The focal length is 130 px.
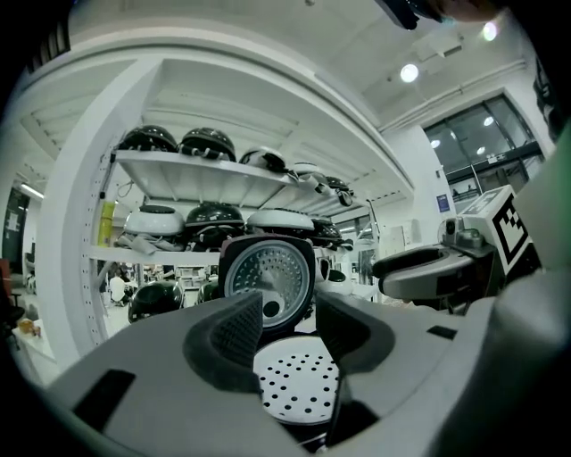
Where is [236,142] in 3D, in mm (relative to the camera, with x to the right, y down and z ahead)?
(-672, -1127, 1574)

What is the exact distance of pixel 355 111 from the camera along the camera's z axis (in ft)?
4.088

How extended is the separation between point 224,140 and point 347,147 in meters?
1.517

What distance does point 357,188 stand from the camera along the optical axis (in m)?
2.912

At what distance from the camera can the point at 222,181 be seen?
0.727 metres

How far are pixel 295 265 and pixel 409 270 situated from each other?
28.4 cm

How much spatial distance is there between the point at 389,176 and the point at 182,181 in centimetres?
298.0

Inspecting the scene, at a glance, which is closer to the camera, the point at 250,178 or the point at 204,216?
the point at 204,216

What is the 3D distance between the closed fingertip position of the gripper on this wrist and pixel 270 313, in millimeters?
285

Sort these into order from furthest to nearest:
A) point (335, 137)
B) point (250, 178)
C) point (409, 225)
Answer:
point (409, 225) > point (335, 137) > point (250, 178)

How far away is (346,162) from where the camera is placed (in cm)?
217.1

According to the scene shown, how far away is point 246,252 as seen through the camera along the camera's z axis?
293 millimetres

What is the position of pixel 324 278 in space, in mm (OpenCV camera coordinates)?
(208, 289, 713)

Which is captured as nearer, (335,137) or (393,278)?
(393,278)

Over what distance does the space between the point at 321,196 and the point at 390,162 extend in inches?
80.16

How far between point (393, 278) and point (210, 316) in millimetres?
157

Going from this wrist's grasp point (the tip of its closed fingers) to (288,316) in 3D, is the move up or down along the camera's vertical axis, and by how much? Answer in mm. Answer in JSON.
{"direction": "down", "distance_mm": 202}

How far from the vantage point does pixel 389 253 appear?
10.875 feet

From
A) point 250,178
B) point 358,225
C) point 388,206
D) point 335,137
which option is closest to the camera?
point 250,178

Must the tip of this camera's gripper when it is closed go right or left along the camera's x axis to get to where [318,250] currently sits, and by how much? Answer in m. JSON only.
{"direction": "right", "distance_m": 0.172}

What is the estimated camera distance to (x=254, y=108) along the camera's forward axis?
1.140 metres

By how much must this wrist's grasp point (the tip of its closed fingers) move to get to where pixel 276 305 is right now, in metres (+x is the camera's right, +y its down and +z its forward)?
(-0.038, 0.161, 0.222)

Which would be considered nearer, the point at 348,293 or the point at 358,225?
the point at 348,293

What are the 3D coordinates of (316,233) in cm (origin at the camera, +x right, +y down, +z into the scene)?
(19.3, 4.6, 87.9)

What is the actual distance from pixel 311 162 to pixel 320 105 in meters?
1.189

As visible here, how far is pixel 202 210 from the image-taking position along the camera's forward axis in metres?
0.530

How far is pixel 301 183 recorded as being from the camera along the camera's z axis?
28.78 inches
